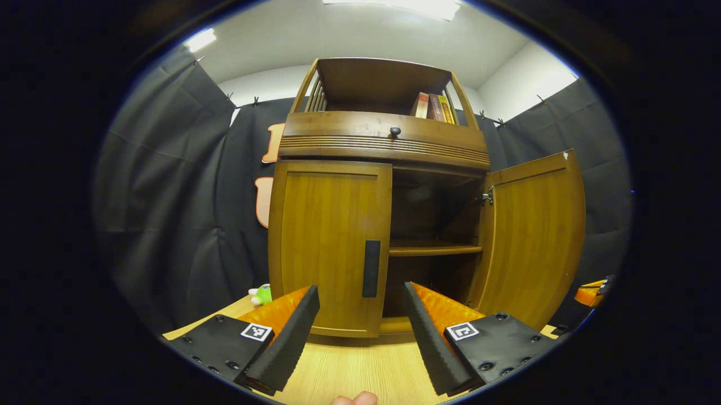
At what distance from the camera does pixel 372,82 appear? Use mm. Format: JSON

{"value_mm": 655}

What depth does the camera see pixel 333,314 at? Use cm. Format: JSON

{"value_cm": 36.5}

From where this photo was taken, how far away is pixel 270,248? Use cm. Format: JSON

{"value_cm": 36.3}

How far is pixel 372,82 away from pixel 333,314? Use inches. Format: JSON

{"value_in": 39.5}

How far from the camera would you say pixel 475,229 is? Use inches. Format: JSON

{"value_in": 16.9}

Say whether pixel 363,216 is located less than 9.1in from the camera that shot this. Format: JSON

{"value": false}

